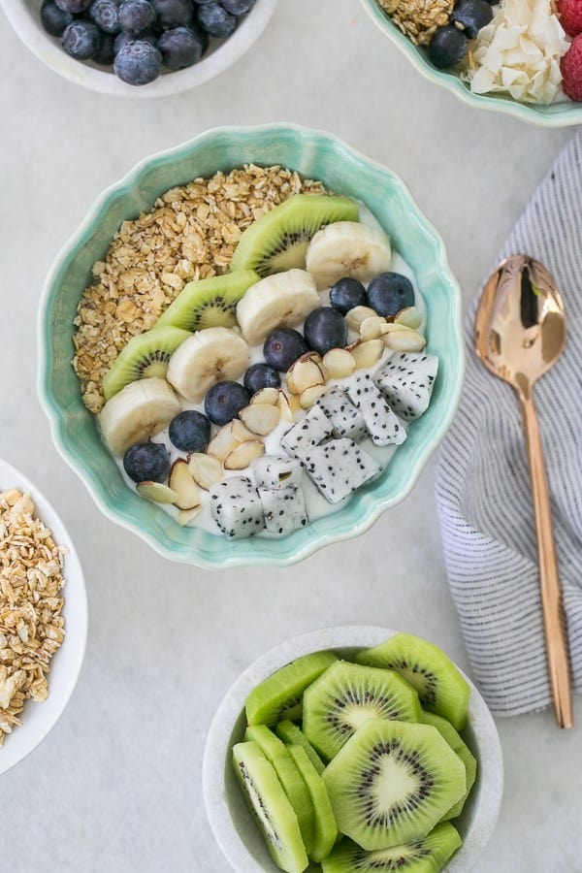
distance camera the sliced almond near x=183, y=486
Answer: It's 65 cm away.
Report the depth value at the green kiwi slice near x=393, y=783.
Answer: I'd say 61 cm.
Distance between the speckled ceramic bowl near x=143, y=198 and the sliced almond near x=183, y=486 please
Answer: approx 11 cm
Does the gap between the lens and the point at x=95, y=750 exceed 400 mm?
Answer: yep
